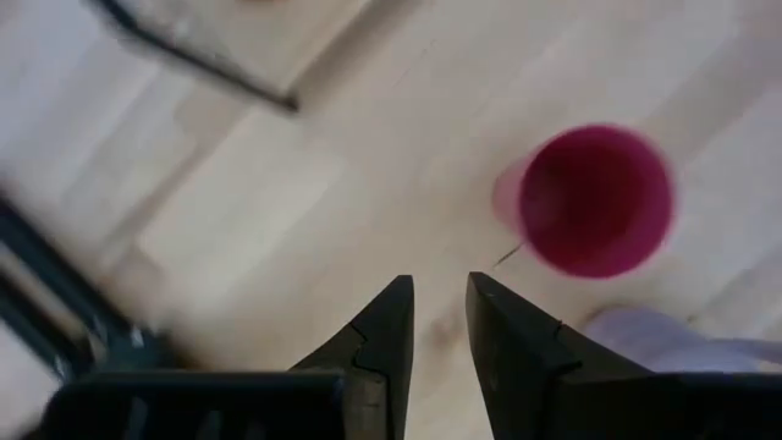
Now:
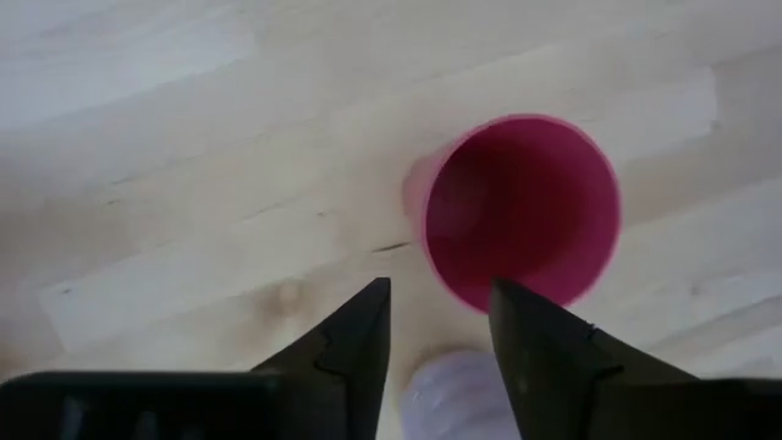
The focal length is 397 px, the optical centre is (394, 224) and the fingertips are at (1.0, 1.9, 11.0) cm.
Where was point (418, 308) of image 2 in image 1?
[549, 294]
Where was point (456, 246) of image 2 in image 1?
[556, 232]
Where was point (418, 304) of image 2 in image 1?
[548, 291]
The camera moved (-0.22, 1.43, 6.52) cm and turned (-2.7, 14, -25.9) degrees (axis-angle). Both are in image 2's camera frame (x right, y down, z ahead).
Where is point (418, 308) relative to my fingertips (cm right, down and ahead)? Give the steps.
In image 1: (549, 294)
Lens distortion: small
Without the rotation = (549, 294) rotated by (2.7, -14, 25.9) degrees = (409, 308)
Shift in x = 409 - 418 = -9 px, too small to triangulate
Depth by eye ~ 28.6 cm
Right of the camera = (x - centre x) * depth / focal length = (418 - 394) * 28.6 / 397 = 1.7 cm
Down from the camera = (y - centre y) * depth / focal length = (308 - 224) * 28.6 / 397 = 6.1 cm
Offset = (right, down, depth) - fingertips = (1.7, 6.1, 28.6) - (1.0, 1.9, 11.0) = (0.7, 4.2, 17.6) cm
Between the fingers? no
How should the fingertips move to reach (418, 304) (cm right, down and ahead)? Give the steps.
In image 1: (548, 291)
Lens distortion: small
Without the rotation = (548, 291) rotated by (2.7, -14, 25.9) degrees = (409, 305)
Shift in x = 409 - 418 = -9 px, too small to triangulate
Depth by eye ~ 28.5 cm
Right of the camera = (x - centre x) * depth / focal length = (418 - 394) * 28.5 / 397 = 1.7 cm
Down from the camera = (y - centre y) * depth / focal length = (304 - 224) * 28.5 / 397 = 5.7 cm
Offset = (right, down, depth) - fingertips = (1.7, 5.7, 28.5) - (1.0, 1.9, 11.0) = (0.7, 3.8, 17.5) cm
Between the fingers? no
